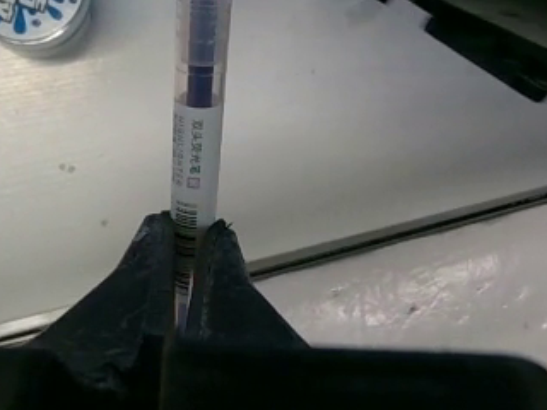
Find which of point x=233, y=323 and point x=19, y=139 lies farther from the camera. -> Point x=19, y=139.
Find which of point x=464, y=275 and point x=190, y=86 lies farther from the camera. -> Point x=464, y=275.
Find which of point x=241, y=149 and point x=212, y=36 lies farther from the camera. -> Point x=241, y=149.
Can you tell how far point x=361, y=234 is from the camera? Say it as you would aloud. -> Eighteen inches.
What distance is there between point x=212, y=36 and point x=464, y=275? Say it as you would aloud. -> Fifteen inches.
